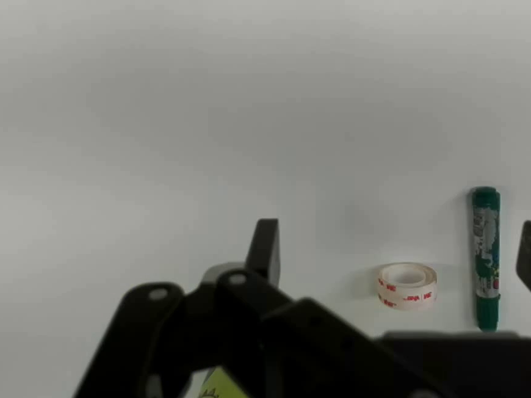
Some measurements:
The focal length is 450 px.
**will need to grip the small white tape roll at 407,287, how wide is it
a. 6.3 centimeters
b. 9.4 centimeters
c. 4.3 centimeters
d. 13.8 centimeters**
c.

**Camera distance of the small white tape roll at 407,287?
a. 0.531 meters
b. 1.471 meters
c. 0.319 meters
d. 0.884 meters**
c.

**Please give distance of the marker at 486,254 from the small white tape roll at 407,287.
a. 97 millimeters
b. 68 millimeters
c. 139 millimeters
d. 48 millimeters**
b.

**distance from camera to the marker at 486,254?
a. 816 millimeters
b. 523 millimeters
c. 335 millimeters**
c.

